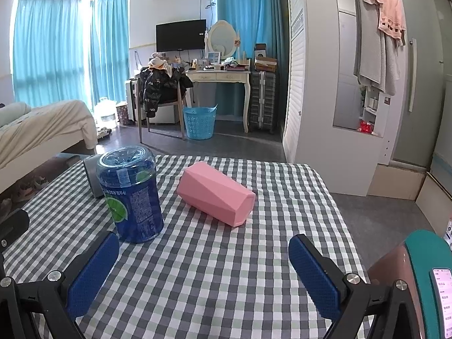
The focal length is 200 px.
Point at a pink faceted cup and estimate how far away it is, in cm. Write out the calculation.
Location: (216, 194)
Edges: (182, 174), (249, 214)
Size in the image = √((249 - 182)² + (214 - 174)²) = 78 px
True size ≈ 10.8 cm
Depth = focal length × true size / size in the image = 200 × 10.8 / 78 = 27.7 cm
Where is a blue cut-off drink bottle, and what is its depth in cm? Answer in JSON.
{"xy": [132, 194], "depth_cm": 20.8}
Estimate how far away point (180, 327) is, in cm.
14.8
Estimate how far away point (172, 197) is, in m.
0.34
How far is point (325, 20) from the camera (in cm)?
71.5
